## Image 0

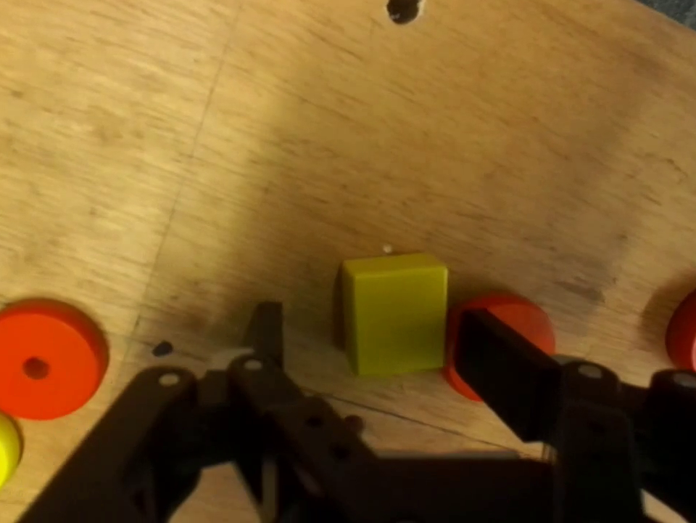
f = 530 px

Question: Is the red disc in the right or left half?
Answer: Left.

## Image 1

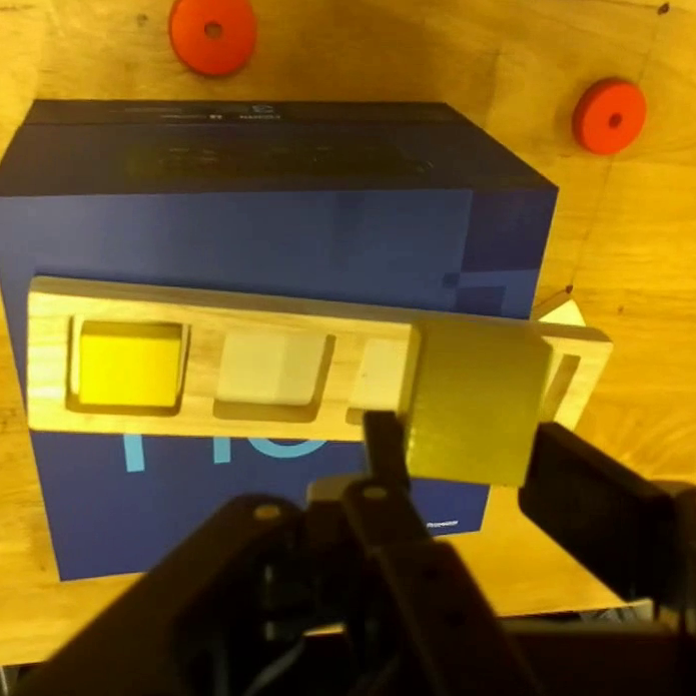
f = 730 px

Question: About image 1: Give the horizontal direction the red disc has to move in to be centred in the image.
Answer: Left.

